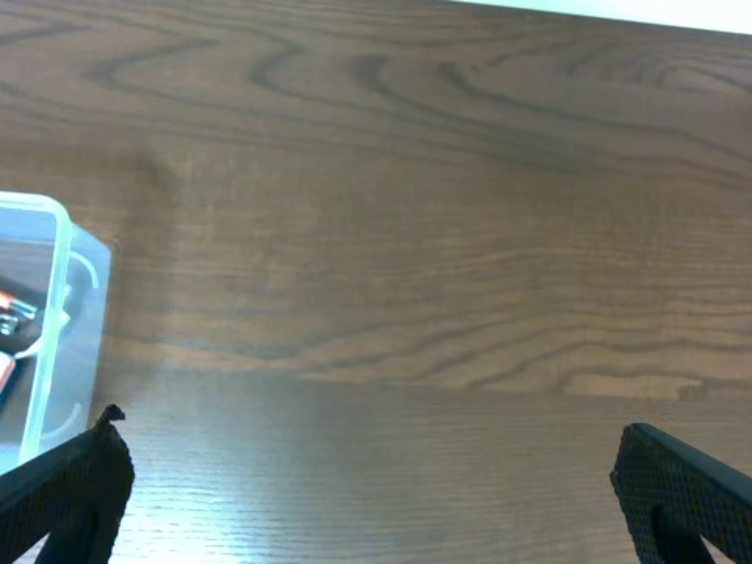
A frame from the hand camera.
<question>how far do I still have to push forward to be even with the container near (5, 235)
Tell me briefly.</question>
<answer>Around 309 mm to go.</answer>
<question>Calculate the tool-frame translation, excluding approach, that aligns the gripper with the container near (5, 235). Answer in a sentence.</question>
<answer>It's 294 mm left and 65 mm down in the gripper's frame.</answer>
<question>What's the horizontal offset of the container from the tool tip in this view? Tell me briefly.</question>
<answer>294 mm left, approximately.</answer>
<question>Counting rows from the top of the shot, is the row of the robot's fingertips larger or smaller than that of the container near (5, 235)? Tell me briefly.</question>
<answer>The row number is larger for the robot's fingertips.</answer>
